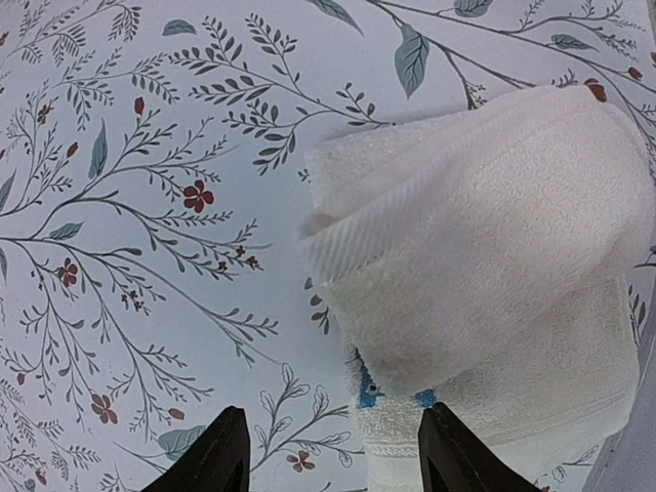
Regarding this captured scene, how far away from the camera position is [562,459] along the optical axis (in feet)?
0.400

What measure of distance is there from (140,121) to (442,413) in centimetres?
17.7

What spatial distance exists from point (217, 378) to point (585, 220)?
0.507 feet

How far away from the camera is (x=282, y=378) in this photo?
138mm

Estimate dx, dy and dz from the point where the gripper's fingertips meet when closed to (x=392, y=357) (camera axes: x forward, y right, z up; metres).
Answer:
(0.004, 0.017, 0.019)

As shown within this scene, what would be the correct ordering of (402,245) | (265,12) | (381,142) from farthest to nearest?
(265,12), (381,142), (402,245)

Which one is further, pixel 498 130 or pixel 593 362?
pixel 593 362

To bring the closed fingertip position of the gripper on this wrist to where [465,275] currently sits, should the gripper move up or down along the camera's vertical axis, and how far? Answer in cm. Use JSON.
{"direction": "up", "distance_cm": 4.3}

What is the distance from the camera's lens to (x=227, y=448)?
7.7 centimetres

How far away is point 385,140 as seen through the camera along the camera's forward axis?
0.125 metres

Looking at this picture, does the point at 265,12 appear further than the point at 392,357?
Yes

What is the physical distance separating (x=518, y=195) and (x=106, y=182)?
0.179m

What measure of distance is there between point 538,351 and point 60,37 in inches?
13.24

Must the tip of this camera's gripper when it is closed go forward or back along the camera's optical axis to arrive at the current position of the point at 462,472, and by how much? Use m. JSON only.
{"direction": "back", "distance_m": 0.032}

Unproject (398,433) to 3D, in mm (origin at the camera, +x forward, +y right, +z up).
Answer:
(121, 27, -74)

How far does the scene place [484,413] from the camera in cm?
12.8

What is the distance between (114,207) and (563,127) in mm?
193

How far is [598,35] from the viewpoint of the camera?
13.1 centimetres

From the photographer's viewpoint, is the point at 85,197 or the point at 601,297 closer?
the point at 601,297

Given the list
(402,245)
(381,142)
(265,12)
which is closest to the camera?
(402,245)

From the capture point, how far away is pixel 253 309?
5.52 inches

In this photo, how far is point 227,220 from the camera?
0.469 feet

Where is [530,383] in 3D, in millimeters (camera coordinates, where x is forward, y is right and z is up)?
(127, 88, -61)

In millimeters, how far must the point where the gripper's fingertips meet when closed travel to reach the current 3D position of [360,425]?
47

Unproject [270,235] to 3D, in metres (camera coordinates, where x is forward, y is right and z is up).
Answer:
(0.141, -0.024, 0.003)

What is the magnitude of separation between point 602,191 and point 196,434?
193 millimetres

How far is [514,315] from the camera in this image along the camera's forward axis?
0.097 meters
